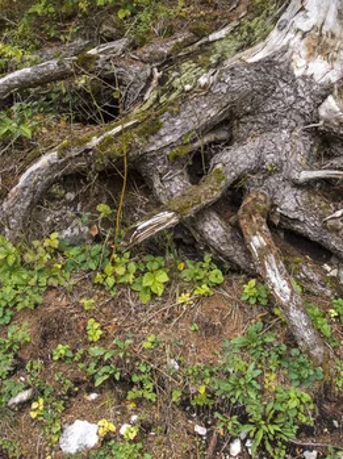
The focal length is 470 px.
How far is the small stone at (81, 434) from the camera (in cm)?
311.1
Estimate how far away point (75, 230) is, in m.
4.21
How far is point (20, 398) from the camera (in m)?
3.29
